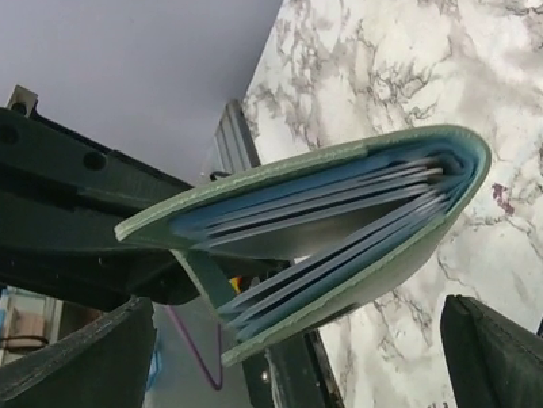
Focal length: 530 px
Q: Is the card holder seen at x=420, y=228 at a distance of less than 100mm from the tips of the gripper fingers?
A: yes
